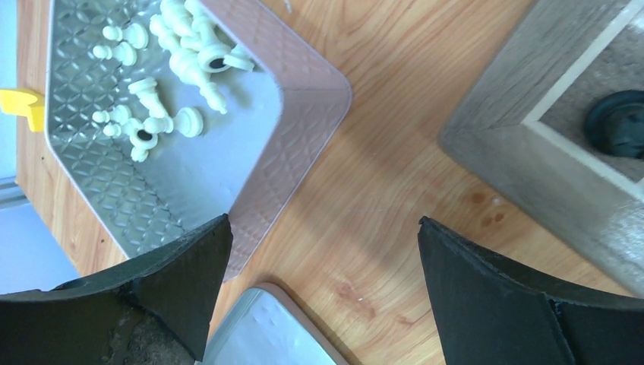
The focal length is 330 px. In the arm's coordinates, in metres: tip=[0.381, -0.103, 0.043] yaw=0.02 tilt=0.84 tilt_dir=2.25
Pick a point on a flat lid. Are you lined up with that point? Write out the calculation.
Flat lid: at (266, 334)
Going straight down, the gripper lands at: (355, 208)
Error right in the picture ≈ -0.065 m
Error up in the picture ≈ -0.108 m
Picture right, in the arm's axes = (cos(yaw), sin(yaw)) = (cos(0.02), sin(0.02)) = (1.000, 0.020)
Picture up, in the arm's axes = (-sin(yaw), cos(yaw)) = (-0.020, 1.000)
Move = error right · picture right + error up · picture up = -0.065 · (1.000, 0.020) + (-0.108) · (-0.020, 1.000) = (-0.063, -0.109) m
Target = tip + move = (0.381, -0.103) + (-0.063, -0.109) = (0.318, -0.212) m
Distance to move = √((-0.063)² + (-0.109)²) = 0.126 m
Lined up (within 0.02 m)? 0.126 ≥ 0.02, so no
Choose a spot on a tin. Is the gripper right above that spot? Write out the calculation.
Tin: at (99, 168)
Going straight down, the gripper lands at: (355, 208)
Error right in the picture ≈ -0.206 m
Error up in the picture ≈ 0.000 m
Picture right, in the arm's axes = (cos(yaw), sin(yaw)) = (cos(0.02), sin(0.02)) = (1.000, 0.020)
Picture up, in the arm's axes = (-sin(yaw), cos(yaw)) = (-0.020, 1.000)
Move = error right · picture right + error up · picture up = -0.206 · (1.000, 0.020) + 0.000 · (-0.020, 1.000) = (-0.206, -0.004) m
Target = tip + move = (0.381, -0.103) + (-0.206, -0.004) = (0.175, -0.107) m
Distance to move = √((-0.206)² + (-0.004)²) = 0.206 m
Lined up (within 0.02 m)? 0.206 ≥ 0.02, so no
